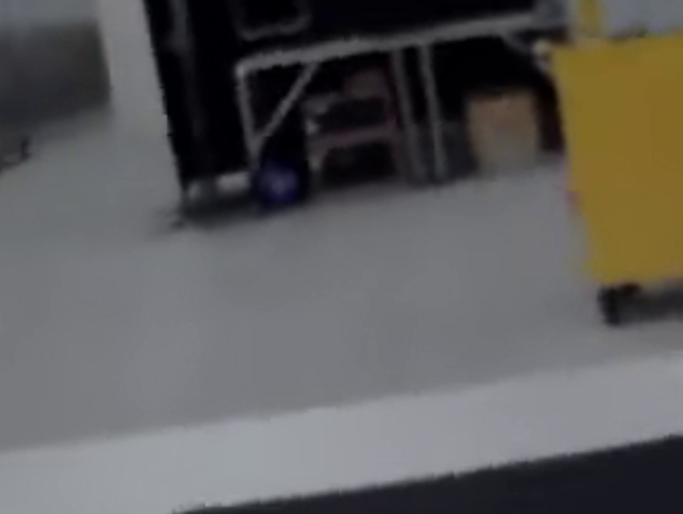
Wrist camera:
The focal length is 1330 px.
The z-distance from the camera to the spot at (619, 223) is 4.65 metres.
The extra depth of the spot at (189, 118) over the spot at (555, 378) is 7.99 metres.
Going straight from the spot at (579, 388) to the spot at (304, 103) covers 7.95 metres.
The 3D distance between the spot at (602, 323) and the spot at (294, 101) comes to 4.43 metres.
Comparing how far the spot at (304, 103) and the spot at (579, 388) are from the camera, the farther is the spot at (304, 103).
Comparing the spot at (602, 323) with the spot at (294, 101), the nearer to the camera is the spot at (602, 323).
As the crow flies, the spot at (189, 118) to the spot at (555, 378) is 8.16 metres.
